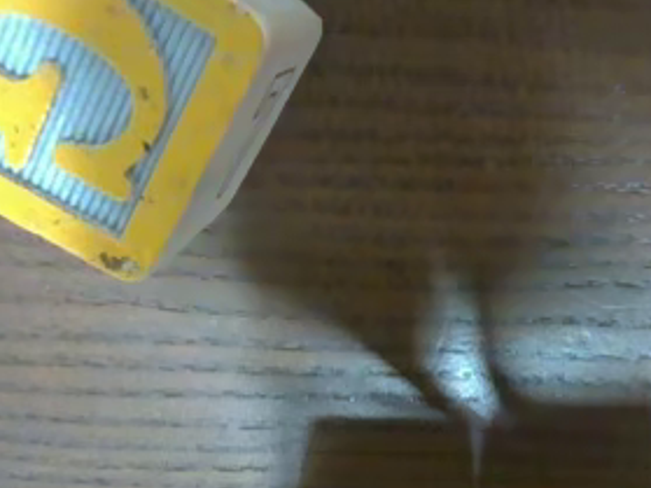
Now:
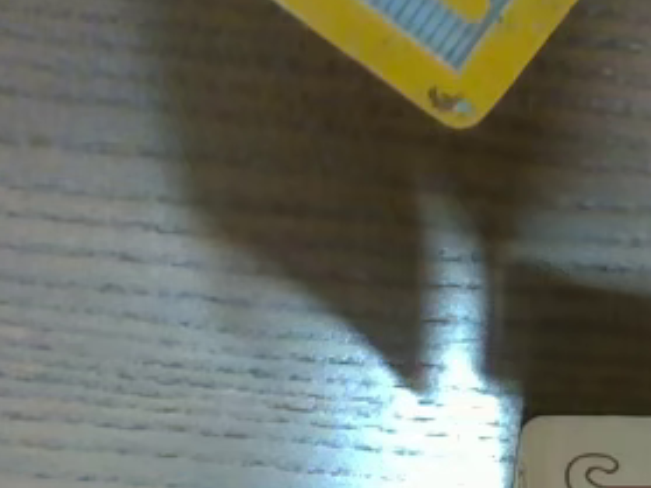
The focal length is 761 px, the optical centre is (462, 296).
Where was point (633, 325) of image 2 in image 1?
[429, 423]
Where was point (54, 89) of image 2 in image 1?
out of view
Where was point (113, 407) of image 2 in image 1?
out of view
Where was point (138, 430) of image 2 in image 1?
out of view
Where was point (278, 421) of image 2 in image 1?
out of view
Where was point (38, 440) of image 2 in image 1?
out of view
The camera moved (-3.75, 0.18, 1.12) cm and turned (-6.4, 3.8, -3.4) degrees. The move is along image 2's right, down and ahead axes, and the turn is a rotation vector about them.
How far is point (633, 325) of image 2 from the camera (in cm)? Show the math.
In image 1: (429, 423)
Lens distortion: small
With the camera's turn undone = (429, 423) rotated by (6.4, -3.8, 3.4) degrees = (374, 334)
Parallax in x = 374 - 633 = -259 px
Pixels from centre = 374 - 462 = -88 px
Depth = (focal length * move right - pixels from centre * move ahead) / parallax = (761 * (-3.75) - (-88) * 1.12) / (-259) = (-2853.75 - (-98.56)) / (-259) = -2755.19 / (-259) = 10.6 cm
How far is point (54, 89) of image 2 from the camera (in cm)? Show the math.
In image 1: out of view, so can't triangulate
Estimated depth ≈ 8.8 cm
